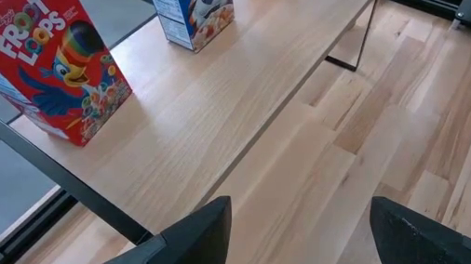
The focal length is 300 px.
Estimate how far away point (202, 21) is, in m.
0.302
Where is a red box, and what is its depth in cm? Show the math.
Pixel: (47, 64)
Opposite edges: (5, 96), (83, 9)
Size in pixels = √((83 - 5)² + (96 - 9)²) = 117 px
Real size ≈ 8.2 cm
Distance from the camera = focal length × real size / size in pixels = 300 × 8.2 / 117 = 21.0 cm
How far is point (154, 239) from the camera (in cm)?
7.2
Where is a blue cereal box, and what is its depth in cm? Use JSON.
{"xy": [195, 10], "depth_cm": 28.7}
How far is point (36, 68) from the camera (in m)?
0.201
